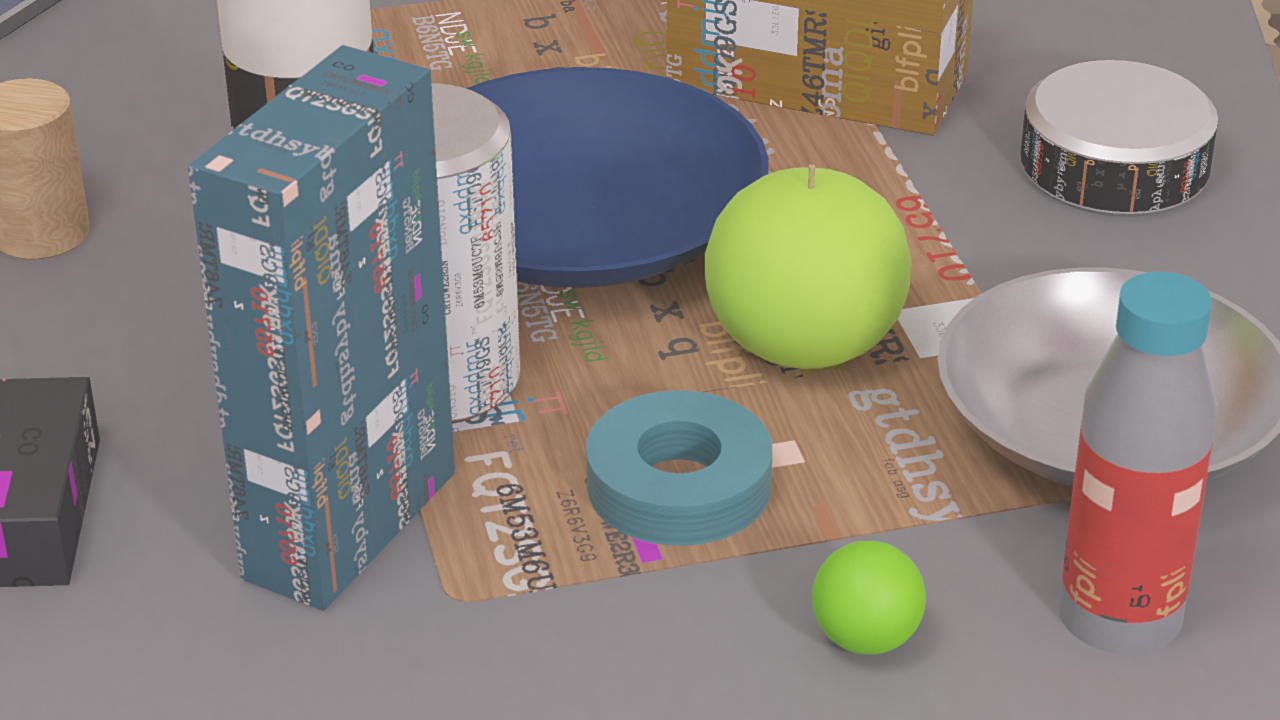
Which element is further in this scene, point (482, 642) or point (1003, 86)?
point (1003, 86)

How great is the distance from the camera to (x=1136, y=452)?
0.86 meters

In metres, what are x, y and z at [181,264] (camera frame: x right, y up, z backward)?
(-0.198, 0.041, -1.109)

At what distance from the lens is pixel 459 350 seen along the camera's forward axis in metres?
0.99

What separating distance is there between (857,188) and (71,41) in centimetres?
45.0

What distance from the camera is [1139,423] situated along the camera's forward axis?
85.2 centimetres

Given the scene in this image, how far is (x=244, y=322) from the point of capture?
2.831 ft

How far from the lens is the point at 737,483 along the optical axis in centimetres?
95.6

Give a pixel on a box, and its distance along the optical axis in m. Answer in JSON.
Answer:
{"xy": [327, 320], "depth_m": 0.870}

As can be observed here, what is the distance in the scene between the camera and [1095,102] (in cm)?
114.6

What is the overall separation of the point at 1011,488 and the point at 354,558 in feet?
0.82

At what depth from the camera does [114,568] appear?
949 millimetres

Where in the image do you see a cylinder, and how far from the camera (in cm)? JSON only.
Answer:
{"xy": [39, 172], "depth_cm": 108.7}

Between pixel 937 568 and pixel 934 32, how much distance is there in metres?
0.31

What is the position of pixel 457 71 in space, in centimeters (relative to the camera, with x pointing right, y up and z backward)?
(-8.8, 13.9, -123.8)

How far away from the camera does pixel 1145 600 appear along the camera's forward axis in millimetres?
894

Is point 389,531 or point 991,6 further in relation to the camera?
point 991,6

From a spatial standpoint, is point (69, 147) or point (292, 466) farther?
point (69, 147)

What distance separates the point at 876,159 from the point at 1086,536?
0.33 m
